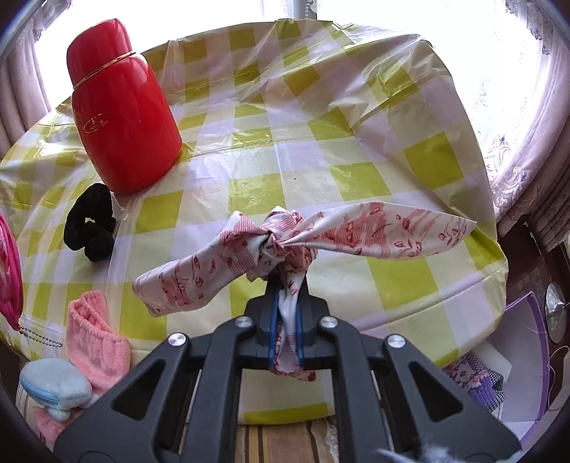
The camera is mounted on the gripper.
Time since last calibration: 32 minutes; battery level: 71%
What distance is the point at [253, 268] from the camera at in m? 0.105m
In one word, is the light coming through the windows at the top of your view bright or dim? Bright
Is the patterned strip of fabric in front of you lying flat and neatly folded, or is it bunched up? It is bunched up in the middle, with its ends spread out.
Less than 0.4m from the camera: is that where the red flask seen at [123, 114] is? Yes
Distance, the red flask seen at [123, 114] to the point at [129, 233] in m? 0.132m
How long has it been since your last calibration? It has been 32 minutes since my last calibration.
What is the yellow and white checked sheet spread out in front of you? A tablecloth
